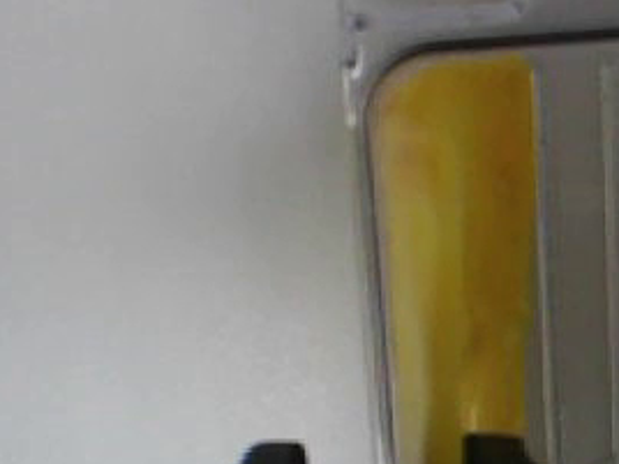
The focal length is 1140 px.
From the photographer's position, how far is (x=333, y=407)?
7.50 inches

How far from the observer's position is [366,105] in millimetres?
178

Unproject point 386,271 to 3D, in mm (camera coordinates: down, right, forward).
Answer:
(6, 13, 185)

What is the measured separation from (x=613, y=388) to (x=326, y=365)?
48 millimetres

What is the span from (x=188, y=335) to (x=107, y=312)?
0.014m

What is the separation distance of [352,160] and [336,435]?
0.047 meters

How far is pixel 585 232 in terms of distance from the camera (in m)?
0.181

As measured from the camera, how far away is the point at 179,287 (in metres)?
0.187

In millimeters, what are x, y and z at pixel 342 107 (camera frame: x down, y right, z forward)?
(-20, 5, 179)

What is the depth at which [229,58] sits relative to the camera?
0.178 m

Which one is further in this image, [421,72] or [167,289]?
[167,289]

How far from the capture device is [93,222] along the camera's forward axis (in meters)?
0.185

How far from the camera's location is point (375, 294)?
0.185 m

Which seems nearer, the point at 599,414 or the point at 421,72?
the point at 421,72

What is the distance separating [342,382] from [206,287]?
0.090ft

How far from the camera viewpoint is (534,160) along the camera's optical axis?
0.583 ft

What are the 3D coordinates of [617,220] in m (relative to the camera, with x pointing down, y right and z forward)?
(-0.002, 0.049, 0.180)

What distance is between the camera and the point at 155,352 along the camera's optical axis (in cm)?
19.0

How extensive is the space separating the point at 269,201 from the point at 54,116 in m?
0.036
